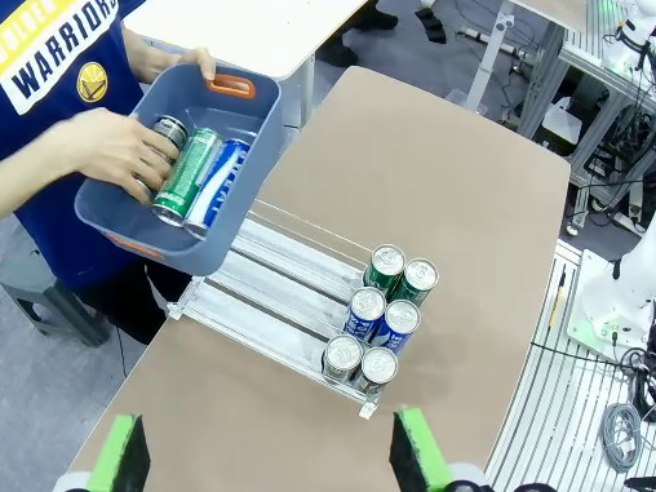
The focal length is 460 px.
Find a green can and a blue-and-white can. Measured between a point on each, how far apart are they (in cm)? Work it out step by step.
Green can: at (174, 198), depth ≈ 56.6 cm
Blue-and-white can: at (209, 200), depth ≈ 58.0 cm
Difference across the image ≈ 4.2 cm
Depth difference = 58.0 - 56.6 = 1.4 cm
Total distance = √(difference across the image² + depth difference²) = √(4.2² + 1.4²) = 4.4 cm
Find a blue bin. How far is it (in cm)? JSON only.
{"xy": [238, 105], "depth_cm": 65.6}
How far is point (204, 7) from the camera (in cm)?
120.9
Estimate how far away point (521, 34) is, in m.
2.513
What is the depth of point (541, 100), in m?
1.628
